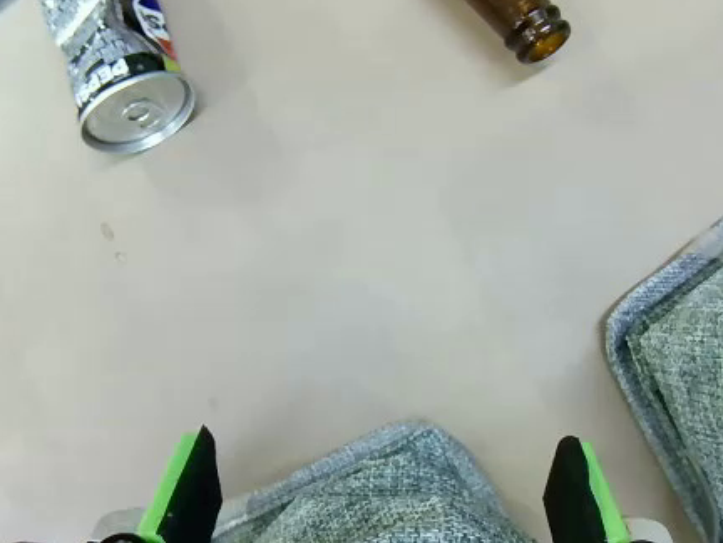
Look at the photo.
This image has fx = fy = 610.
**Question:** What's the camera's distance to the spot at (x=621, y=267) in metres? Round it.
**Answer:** I'd estimate 0.23 m.

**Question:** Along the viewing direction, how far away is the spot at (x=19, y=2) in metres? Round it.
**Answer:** Around 0.29 m.

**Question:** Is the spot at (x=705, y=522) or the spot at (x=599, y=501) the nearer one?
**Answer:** Going with the spot at (x=599, y=501).

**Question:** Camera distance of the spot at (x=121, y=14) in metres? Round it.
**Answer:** The depth is 0.23 m.

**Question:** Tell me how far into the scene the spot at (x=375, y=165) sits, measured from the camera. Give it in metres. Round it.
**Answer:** 0.25 m from the camera.

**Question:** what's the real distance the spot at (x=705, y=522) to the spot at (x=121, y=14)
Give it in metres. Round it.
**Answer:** Close to 0.32 m.

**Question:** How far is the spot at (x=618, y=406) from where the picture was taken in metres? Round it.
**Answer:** Depth: 0.23 m.

